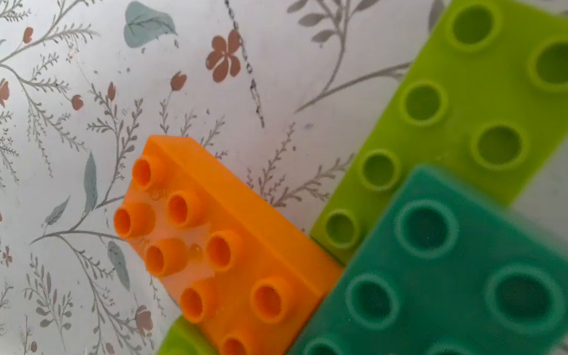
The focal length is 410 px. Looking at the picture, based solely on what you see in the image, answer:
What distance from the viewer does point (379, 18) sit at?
0.397ft

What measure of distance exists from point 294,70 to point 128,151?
0.085 m

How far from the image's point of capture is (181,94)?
157 mm

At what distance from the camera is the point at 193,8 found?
0.502ft

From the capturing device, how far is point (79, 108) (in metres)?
0.190

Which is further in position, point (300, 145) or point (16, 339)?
point (16, 339)

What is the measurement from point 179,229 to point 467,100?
0.067m

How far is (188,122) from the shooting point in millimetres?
155

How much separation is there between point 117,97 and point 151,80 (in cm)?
2.2

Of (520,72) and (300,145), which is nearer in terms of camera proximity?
(520,72)

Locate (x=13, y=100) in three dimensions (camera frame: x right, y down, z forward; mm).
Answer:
(-164, -44, 222)

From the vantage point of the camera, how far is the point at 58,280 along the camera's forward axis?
8.02 inches

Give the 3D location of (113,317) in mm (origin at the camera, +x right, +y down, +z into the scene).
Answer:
(-81, 62, 181)

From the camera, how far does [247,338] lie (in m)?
0.088

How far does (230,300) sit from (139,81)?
0.111 m

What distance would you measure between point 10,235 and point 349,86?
22.4cm

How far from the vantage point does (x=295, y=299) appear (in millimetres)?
86

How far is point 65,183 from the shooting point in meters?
0.198

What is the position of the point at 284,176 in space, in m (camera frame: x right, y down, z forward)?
(-0.001, 0.000, 0.136)

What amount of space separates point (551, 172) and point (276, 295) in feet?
0.222

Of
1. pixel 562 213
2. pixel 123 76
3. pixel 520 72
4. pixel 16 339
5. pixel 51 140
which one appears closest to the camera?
pixel 520 72

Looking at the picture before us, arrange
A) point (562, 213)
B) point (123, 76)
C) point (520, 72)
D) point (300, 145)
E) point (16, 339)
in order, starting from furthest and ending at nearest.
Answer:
point (16, 339)
point (123, 76)
point (300, 145)
point (562, 213)
point (520, 72)

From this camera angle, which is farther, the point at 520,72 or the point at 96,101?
the point at 96,101
